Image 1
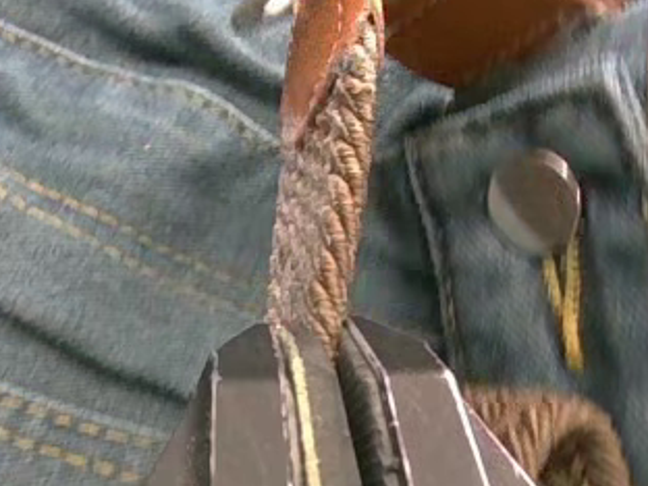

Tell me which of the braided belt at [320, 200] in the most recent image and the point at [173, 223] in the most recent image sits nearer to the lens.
The braided belt at [320, 200] in the most recent image

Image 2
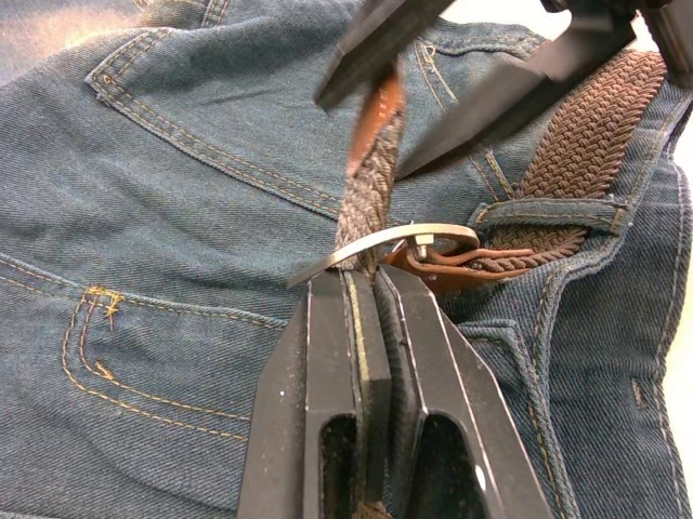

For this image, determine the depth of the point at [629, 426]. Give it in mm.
Approximately 132 millimetres

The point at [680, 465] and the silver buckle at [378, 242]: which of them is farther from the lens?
The point at [680, 465]

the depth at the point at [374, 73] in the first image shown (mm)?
Approximately 99 millimetres

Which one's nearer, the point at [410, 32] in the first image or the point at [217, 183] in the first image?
The point at [410, 32] in the first image

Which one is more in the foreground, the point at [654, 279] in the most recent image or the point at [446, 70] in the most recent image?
The point at [654, 279] in the most recent image

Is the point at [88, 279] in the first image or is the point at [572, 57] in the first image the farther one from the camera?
The point at [88, 279] in the first image

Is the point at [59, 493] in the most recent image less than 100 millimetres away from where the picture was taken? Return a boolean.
False

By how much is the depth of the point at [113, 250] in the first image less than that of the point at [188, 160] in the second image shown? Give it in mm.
41 millimetres

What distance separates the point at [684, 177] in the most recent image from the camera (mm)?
Approximately 165 millimetres

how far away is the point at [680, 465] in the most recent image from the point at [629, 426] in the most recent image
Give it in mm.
Approximately 16 millimetres

